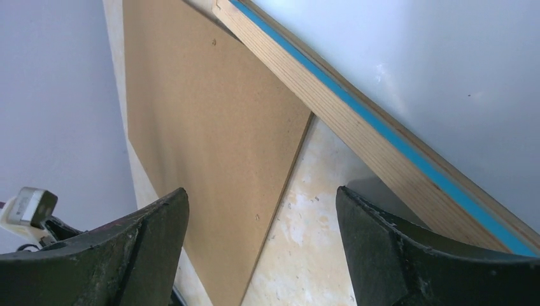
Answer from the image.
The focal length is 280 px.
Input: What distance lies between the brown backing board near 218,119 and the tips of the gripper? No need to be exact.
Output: 118 millimetres
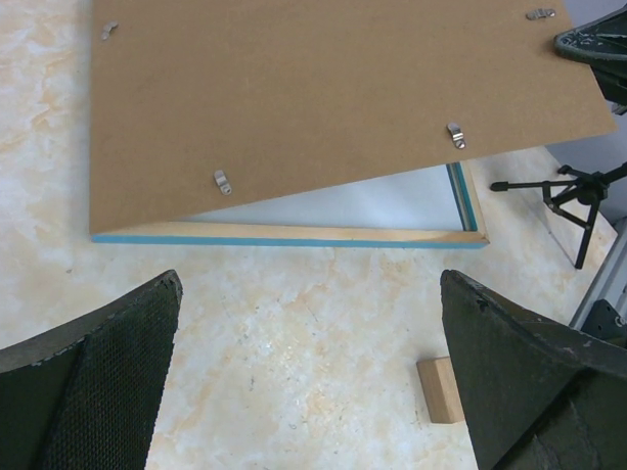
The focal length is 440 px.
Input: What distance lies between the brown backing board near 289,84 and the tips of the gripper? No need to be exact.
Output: 251 millimetres
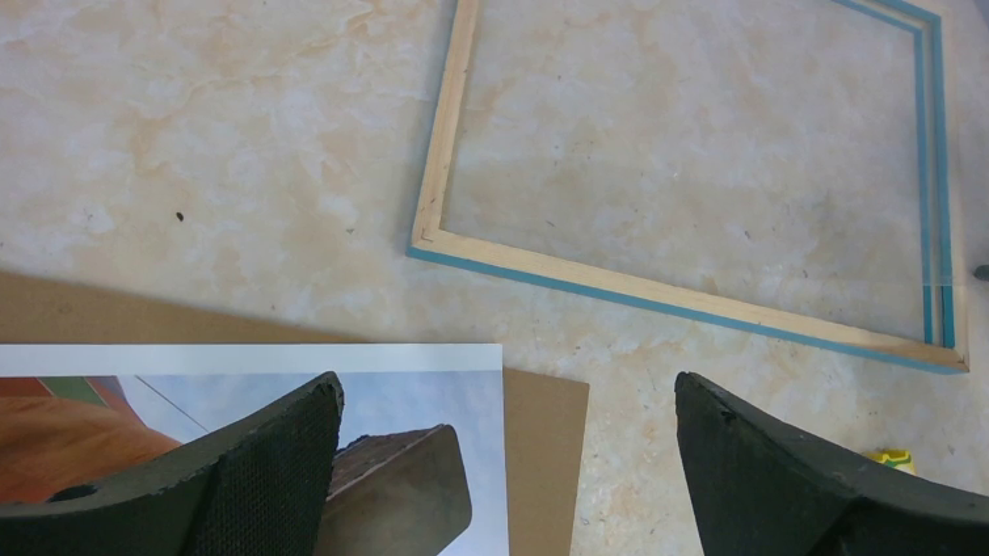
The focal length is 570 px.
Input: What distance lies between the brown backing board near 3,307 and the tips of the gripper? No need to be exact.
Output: 289 millimetres
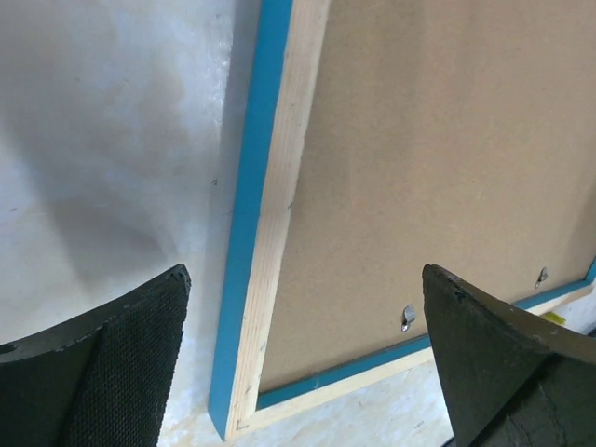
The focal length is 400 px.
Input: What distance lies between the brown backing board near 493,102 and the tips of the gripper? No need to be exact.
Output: 146 millimetres
